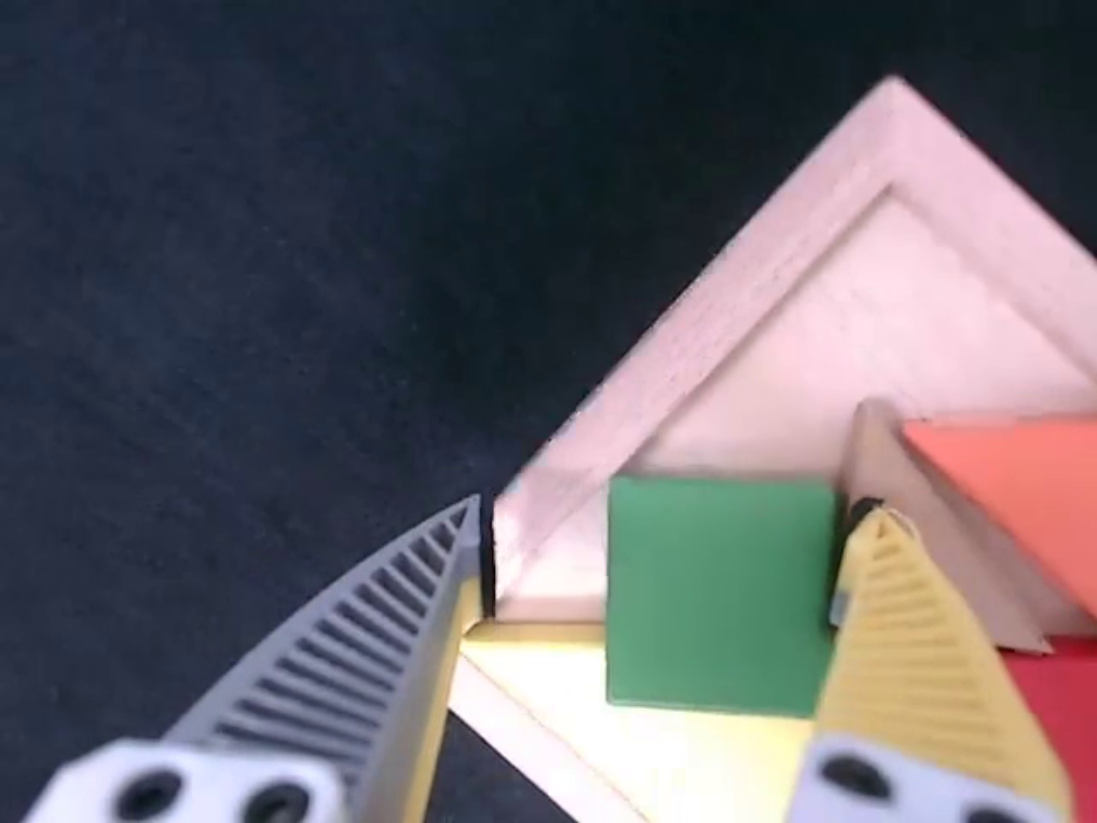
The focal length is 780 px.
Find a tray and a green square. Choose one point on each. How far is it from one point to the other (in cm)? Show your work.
Tray: at (739, 275), depth ≈ 11.7 cm
Green square: at (720, 590), depth ≈ 12.1 cm
Gap in the image plane ≈ 4.8 cm
Depth gap = 12.1 - 11.7 = 0.4 cm
Straight-line distance = √(gap in the image plane² + depth gap²) = √(4.8² + 0.4²) = 4.8 cm
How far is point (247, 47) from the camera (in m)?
0.12
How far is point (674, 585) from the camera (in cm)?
12.2
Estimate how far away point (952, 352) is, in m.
0.12
